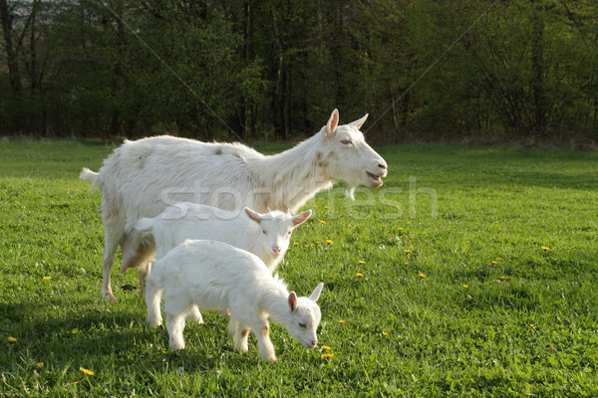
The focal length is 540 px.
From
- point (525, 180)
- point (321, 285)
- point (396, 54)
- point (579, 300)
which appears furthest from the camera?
point (396, 54)

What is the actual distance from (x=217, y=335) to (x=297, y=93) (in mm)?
37586

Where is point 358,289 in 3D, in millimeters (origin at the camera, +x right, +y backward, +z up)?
(649, -5910, -987)

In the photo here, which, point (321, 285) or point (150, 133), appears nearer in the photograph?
point (321, 285)

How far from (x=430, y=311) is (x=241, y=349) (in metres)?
1.87

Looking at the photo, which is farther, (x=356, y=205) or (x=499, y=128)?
(x=499, y=128)

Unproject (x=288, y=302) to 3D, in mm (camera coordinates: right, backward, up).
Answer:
(-79, -4082, -787)

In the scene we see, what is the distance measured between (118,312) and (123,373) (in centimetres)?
150

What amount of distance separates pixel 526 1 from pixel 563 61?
391cm

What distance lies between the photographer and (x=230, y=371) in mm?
3949

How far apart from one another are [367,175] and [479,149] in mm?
22854

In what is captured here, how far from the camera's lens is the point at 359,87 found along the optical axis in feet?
120

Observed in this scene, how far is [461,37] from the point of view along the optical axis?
3189 cm

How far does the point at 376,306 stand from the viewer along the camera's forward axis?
531 cm

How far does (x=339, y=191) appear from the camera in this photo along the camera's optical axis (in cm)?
1560

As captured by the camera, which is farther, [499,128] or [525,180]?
[499,128]

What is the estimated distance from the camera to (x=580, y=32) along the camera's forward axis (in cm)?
2877

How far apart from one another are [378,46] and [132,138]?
1997 cm

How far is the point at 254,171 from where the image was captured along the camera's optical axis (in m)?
6.08

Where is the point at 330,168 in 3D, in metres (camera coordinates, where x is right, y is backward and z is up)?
(0.36, -6.21, 0.35)

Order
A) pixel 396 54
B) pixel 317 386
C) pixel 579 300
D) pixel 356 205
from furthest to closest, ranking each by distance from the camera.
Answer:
pixel 396 54, pixel 356 205, pixel 579 300, pixel 317 386

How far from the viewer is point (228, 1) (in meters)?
38.3

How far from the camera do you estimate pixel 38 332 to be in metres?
4.69
